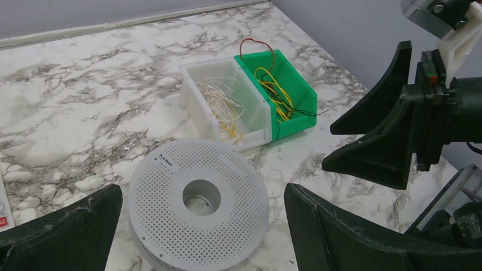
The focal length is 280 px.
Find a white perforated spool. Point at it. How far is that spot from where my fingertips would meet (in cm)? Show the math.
Where the fingertips would meet: pixel (204, 190), depth ≈ 14.9 cm
White perforated spool: pixel (195, 244), depth ≈ 34.9 cm
Ahead = object depth - fingertip depth = 34.9 - 14.9 = 20.0 cm
Right of the fingertips ≈ -2.1 cm
Down from the fingertips ≈ 9.4 cm
Distance = sqrt(ahead^2 + right^2 + down^2) = sqrt(20.0^2 + (-2.1)^2 + 9.4^2) = 22.2 cm
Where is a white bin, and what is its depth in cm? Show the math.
Location: (254, 124)
Edge pixels: (201, 62), (250, 148)
Size in the image = sqrt((250 - 201)^2 + (148 - 62)^2) = 99 px
True size ≈ 18.7 cm
Distance = focal length * true size / size in the image = 280 * 18.7 / 99 = 52.9 cm
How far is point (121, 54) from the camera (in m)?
0.595
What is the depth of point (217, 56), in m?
0.669
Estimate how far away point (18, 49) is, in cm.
53.6
